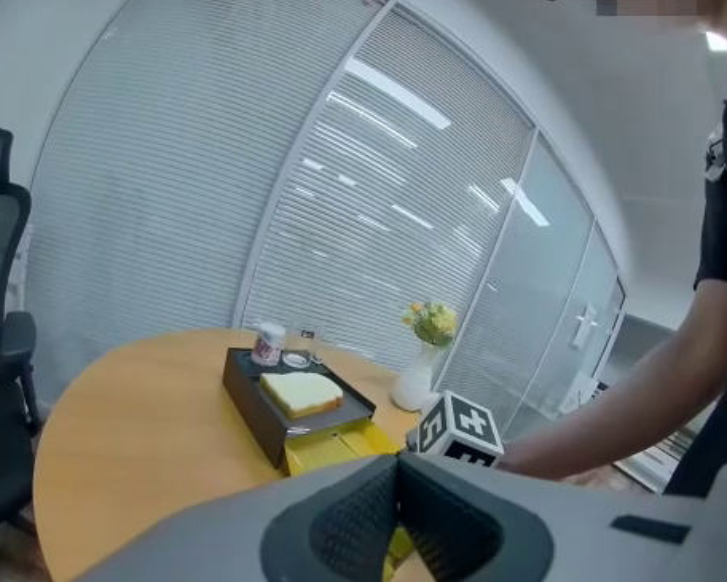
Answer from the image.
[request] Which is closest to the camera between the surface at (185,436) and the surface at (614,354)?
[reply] The surface at (185,436).
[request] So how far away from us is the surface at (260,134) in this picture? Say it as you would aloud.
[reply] Eight hundred eighteen millimetres.
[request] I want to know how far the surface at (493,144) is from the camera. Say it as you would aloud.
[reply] One thousand one hundred thirty-two millimetres.
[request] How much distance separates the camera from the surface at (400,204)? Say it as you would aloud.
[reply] One thousand forty-eight millimetres.
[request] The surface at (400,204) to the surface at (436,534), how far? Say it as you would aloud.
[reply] One thousand one hundred five millimetres.
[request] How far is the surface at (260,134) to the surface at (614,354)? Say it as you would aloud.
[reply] Four thousand eight hundred eleven millimetres.
